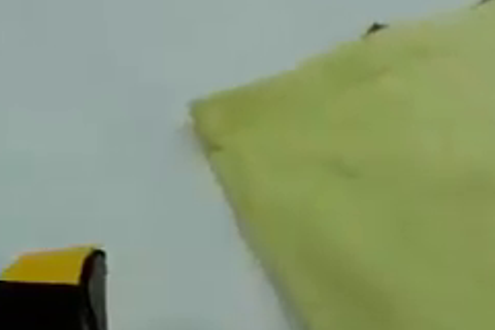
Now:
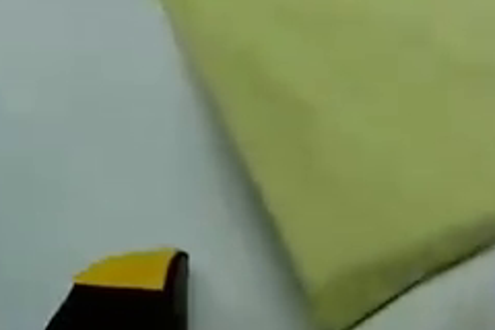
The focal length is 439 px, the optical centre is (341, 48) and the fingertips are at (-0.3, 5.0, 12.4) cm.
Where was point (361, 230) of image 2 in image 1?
out of view
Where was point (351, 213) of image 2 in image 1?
out of view
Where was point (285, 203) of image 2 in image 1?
out of view
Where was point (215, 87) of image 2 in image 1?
[281, 267]
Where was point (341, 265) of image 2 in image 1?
out of view
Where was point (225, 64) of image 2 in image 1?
[289, 238]
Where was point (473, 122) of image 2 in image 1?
out of view
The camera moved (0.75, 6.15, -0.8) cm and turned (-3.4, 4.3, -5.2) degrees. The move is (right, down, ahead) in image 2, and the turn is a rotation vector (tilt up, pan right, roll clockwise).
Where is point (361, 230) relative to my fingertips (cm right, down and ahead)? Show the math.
In image 1: out of view, so can't triangulate
Depth ≈ 14.1 cm
Right of the camera ≈ 0.7 cm
Down from the camera ≈ 6.2 cm
Offset = (right, down, depth) - fingertips = (0.7, 6.2, 14.1) - (-0.3, 5.0, 12.4) = (1.0, 1.2, 1.7) cm
Between the fingers? no
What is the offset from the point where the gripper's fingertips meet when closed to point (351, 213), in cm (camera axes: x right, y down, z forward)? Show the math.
In image 1: out of view, so can't triangulate
Depth ≈ 14.6 cm
Right of the camera ≈ 0.3 cm
Down from the camera ≈ 5.8 cm
Offset = (right, down, depth) - fingertips = (0.3, 5.8, 14.6) - (-0.3, 5.0, 12.4) = (0.6, 0.8, 2.2) cm
Between the fingers? no
